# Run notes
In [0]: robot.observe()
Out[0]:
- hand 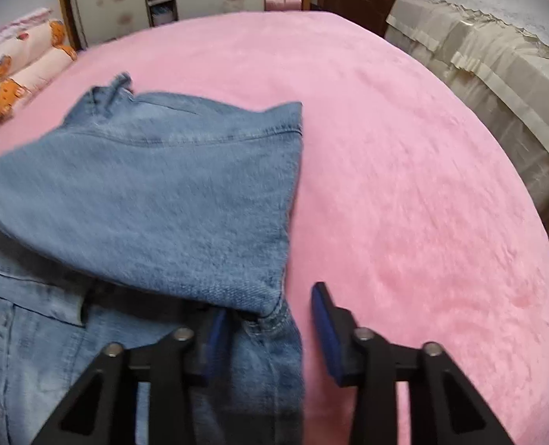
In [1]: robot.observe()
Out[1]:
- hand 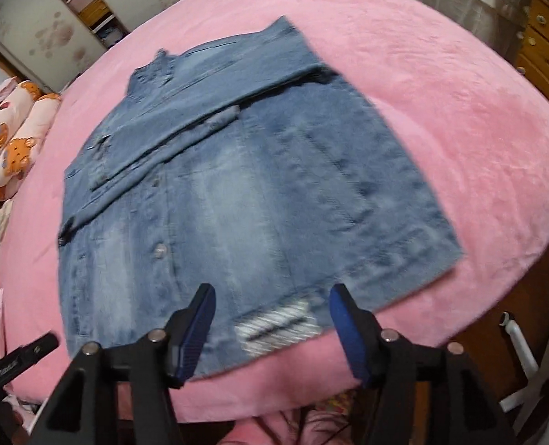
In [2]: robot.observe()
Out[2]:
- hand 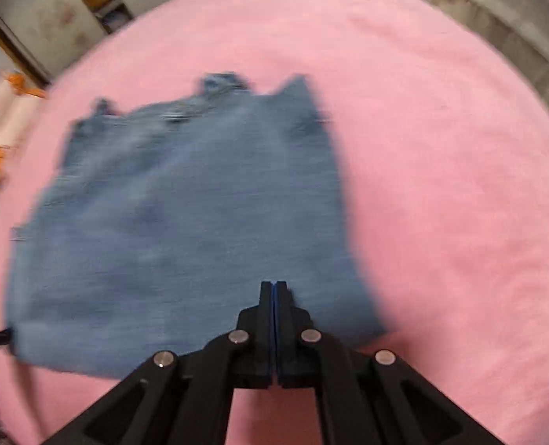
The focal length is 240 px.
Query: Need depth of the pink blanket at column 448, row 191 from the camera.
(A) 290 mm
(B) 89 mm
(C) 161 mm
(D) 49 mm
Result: (C) 161 mm
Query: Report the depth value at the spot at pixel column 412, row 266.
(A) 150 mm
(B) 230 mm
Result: (A) 150 mm
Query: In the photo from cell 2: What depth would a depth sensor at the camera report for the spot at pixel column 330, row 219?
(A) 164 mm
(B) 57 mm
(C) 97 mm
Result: (A) 164 mm
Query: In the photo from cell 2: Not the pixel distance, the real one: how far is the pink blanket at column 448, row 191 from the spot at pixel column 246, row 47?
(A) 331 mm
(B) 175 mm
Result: (A) 331 mm
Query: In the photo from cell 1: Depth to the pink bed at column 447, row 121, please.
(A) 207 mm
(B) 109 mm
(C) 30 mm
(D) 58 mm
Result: (A) 207 mm
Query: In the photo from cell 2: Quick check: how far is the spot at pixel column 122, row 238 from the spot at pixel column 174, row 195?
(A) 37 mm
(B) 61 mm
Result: (B) 61 mm
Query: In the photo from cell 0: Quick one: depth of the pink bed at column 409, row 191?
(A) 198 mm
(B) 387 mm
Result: (A) 198 mm
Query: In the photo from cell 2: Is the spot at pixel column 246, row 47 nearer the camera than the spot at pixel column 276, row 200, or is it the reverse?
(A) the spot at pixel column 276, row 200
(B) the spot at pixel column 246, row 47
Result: (A) the spot at pixel column 276, row 200
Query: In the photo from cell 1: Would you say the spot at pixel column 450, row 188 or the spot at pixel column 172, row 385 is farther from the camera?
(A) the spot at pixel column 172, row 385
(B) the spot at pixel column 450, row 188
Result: (B) the spot at pixel column 450, row 188
